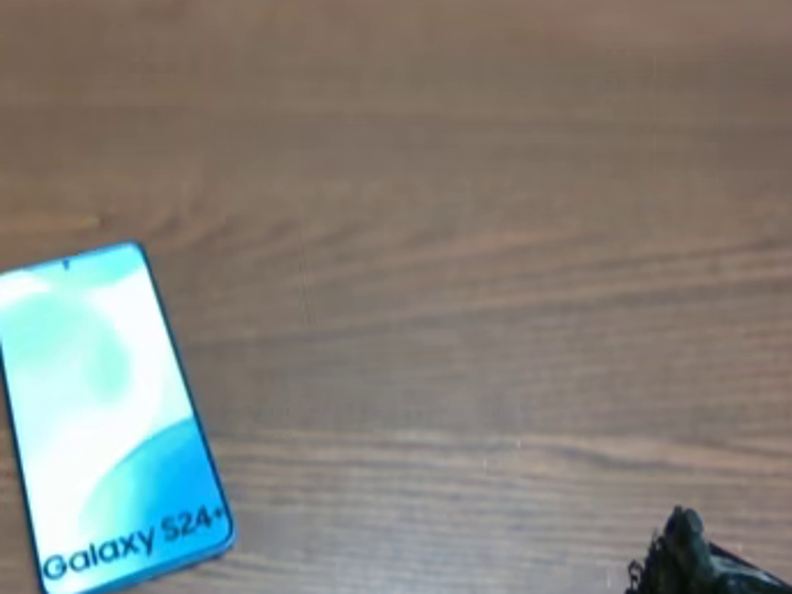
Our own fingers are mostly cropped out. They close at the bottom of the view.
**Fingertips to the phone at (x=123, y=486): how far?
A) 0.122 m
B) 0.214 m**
B)

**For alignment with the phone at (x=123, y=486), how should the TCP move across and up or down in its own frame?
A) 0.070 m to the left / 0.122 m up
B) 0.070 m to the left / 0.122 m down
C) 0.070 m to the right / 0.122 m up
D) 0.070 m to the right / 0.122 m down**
B)

